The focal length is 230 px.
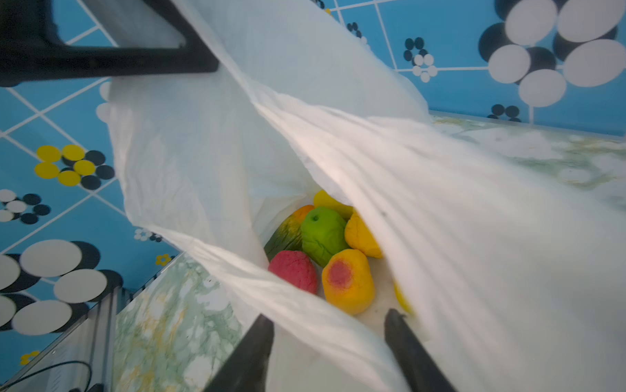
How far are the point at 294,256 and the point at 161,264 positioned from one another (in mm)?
465

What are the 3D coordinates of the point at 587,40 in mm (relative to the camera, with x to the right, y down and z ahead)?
(336, -179, 253)

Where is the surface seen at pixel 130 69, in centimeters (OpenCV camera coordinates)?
(-7.6, -5.0, 10.0)

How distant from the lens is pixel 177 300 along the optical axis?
17.66 inches

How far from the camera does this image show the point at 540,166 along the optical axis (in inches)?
11.32

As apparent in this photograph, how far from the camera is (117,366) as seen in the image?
1.363 feet

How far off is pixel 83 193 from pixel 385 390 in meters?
0.620

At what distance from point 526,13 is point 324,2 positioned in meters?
0.401

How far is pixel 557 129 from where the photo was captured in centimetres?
31.8

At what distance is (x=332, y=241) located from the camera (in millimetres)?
312

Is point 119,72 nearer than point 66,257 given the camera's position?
Yes

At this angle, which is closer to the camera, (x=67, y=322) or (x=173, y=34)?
(x=173, y=34)

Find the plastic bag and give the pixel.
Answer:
(443, 204)

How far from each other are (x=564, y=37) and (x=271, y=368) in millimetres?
533

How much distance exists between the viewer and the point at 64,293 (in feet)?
1.706

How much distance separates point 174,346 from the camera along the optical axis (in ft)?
1.264

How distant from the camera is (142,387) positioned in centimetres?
36.5

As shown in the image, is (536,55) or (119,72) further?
(536,55)
